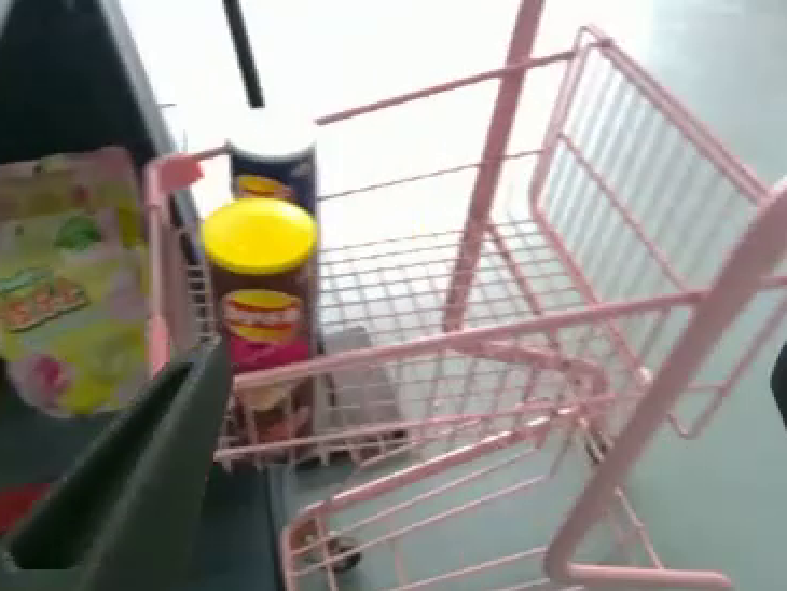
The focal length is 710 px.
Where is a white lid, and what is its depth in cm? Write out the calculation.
Pixel: (270, 132)
Edge pixels: (233, 126), (313, 143)
Size in pixels = sqrt((313 - 233)^2 + (143 - 126)^2) = 82 px
Physical size ≈ 5.8 cm
Distance from the camera = focal length * physical size / size in pixels = 710 * 5.8 / 82 = 50.2 cm
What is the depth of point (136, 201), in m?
0.708
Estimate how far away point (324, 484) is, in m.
1.247
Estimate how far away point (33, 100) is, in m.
0.670
